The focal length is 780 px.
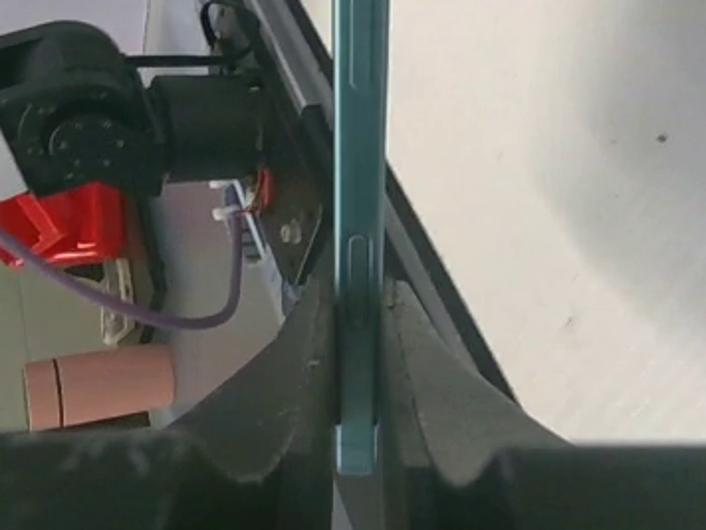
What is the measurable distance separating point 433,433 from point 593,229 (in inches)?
6.68

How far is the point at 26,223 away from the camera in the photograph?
2.544ft

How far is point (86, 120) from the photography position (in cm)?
37.3

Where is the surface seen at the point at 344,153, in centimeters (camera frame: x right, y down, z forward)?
(-0.1, -1.6, 10.9)

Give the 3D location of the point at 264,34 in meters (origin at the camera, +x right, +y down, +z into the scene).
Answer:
(-0.053, -0.137, 0.453)

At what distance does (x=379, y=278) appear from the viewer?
0.394 feet

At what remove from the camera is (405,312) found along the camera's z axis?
0.124 meters

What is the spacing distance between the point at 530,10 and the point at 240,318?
35.3 cm

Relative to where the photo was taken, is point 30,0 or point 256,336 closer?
point 256,336

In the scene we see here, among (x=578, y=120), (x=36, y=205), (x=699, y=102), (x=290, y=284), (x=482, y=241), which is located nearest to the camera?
(x=699, y=102)

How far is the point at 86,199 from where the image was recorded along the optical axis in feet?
2.566

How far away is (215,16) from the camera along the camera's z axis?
524mm

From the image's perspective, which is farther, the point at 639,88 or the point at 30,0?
the point at 30,0

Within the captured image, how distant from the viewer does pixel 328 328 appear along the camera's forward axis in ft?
0.388

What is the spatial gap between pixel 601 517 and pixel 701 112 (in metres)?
0.185

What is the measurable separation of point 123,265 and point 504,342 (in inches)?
23.19

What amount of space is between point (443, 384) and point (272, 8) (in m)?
0.395

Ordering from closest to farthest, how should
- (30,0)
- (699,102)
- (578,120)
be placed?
(699,102)
(578,120)
(30,0)

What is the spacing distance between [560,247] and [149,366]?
56.9 centimetres

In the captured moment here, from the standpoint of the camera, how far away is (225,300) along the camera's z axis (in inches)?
22.76

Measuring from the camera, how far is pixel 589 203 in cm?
23.2

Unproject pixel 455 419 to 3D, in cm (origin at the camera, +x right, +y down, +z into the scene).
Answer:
(1.1, 1.6, 8.3)

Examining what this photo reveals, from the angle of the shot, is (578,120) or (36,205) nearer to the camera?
(578,120)
